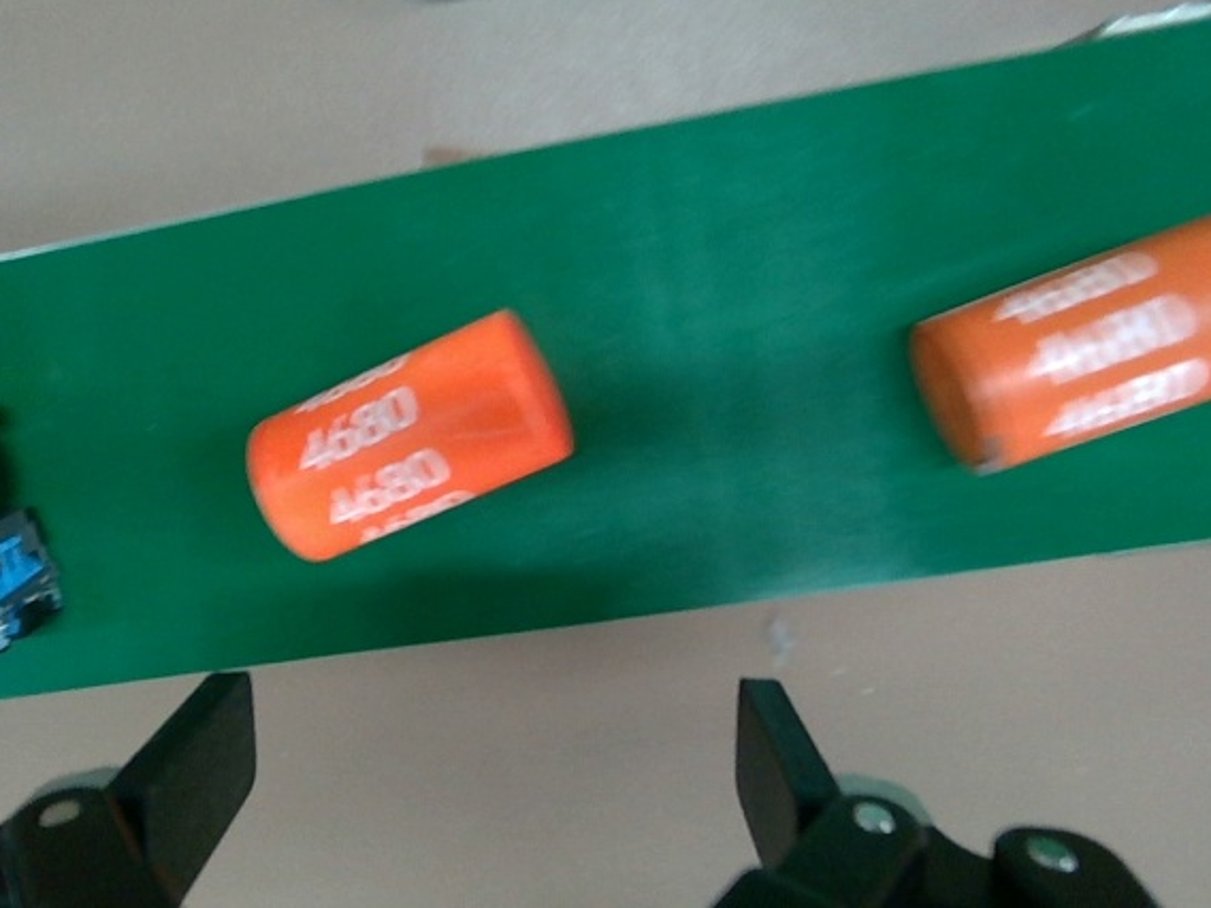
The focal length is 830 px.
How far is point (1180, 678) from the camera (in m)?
0.327
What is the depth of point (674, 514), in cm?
25.6
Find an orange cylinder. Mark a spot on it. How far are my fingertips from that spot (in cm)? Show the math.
Where the fingertips would meet: at (503, 700), depth ≈ 16.4 cm
Orange cylinder: at (1113, 342), depth ≈ 19.7 cm
Forward = object depth - fingertip depth = 19.7 - 16.4 = 3.3 cm
Right of the fingertips ≈ 14.5 cm
Down from the fingertips ≈ -7.4 cm
Distance = √(forward² + right² + down²) = √(3.3² + 14.5² + (-7.4)²) = 16.6 cm
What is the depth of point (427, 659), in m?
0.352
